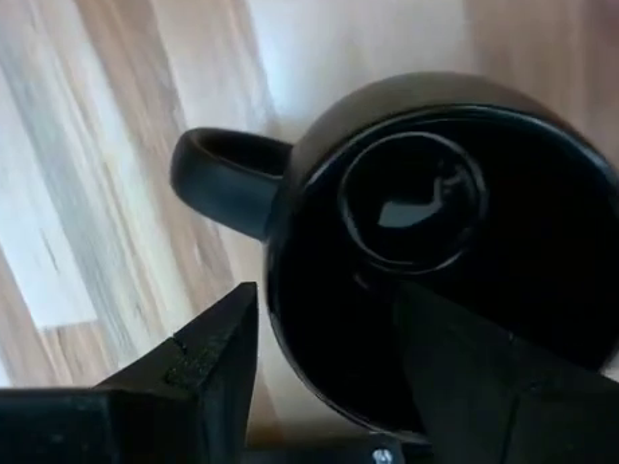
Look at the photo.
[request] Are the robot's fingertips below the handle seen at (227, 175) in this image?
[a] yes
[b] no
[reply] [a] yes
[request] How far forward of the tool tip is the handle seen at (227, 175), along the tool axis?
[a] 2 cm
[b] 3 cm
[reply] [b] 3 cm
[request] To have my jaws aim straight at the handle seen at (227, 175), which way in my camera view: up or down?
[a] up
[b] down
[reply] [a] up
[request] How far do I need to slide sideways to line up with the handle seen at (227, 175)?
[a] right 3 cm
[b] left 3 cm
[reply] [b] left 3 cm
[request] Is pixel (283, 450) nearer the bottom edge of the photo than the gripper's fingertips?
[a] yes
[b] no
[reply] [a] yes
